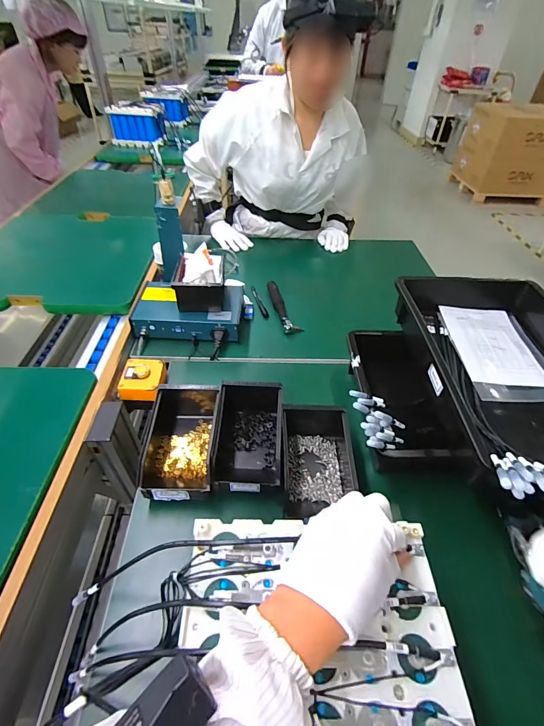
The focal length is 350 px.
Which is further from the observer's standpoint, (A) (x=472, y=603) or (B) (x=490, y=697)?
(A) (x=472, y=603)

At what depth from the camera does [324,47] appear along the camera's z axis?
2.516 ft

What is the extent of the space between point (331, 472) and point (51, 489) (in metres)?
0.412

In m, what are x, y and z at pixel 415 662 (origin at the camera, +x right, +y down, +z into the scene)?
(0.119, 0.250, 0.294)

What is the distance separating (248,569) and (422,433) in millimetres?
382

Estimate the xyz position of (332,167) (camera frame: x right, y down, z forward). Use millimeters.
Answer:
(171, -554, 1003)

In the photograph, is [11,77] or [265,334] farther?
[11,77]

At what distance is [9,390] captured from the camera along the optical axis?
65.3cm

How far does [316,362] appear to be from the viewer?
2.318 ft

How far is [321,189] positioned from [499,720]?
110.3 cm

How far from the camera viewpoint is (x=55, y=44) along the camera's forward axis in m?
1.402

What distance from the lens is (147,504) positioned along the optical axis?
523 millimetres

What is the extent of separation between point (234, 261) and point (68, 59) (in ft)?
4.153

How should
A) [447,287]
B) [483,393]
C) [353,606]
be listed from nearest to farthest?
1. [353,606]
2. [483,393]
3. [447,287]

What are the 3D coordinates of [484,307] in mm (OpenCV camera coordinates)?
(452, -119, 751)

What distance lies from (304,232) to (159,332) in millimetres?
662

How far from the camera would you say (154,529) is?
0.501 metres

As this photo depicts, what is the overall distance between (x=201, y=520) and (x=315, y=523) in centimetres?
11.6

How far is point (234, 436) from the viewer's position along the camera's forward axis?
60.1cm

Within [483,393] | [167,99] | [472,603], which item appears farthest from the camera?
[167,99]

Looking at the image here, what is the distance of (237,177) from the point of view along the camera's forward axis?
1.039 metres

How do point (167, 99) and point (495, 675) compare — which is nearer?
point (495, 675)

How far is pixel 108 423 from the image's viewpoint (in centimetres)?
58.5
